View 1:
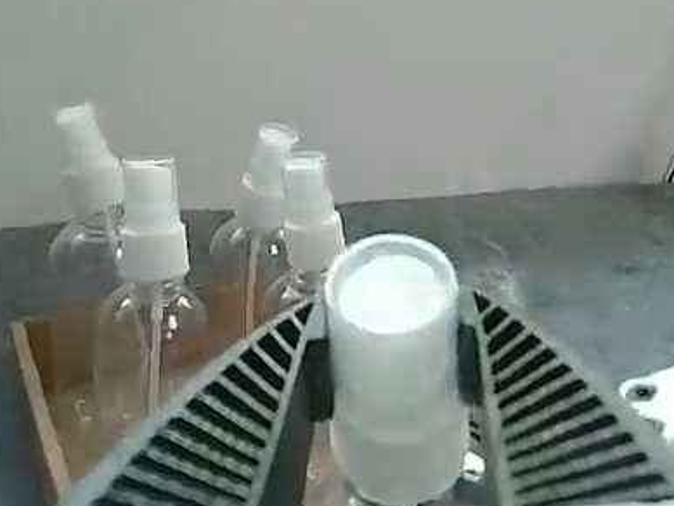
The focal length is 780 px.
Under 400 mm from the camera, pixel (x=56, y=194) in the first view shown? no
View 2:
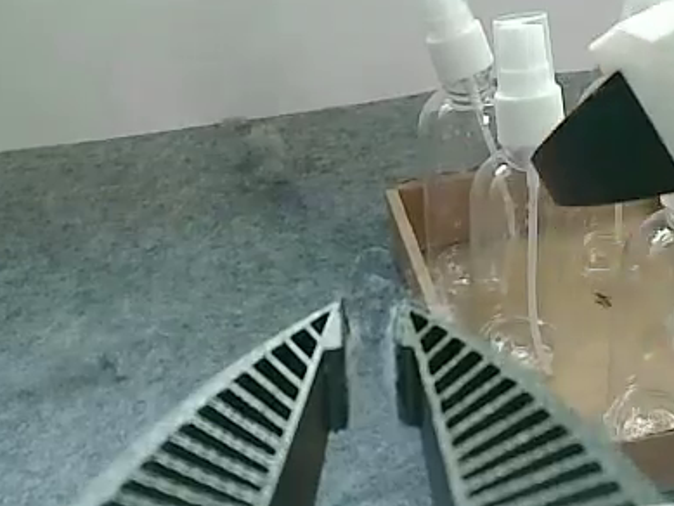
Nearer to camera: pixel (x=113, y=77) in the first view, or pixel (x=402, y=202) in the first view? pixel (x=113, y=77) in the first view
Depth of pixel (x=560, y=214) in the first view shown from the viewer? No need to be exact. approximately 661 mm
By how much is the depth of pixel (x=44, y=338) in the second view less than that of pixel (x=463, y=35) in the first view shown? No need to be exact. 238 mm
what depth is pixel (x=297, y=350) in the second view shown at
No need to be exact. approximately 118 mm
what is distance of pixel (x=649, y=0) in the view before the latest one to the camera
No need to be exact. approximately 655 mm
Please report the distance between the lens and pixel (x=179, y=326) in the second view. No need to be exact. approximately 363 mm
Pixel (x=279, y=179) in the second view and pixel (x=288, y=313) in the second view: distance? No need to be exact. approximately 110 mm
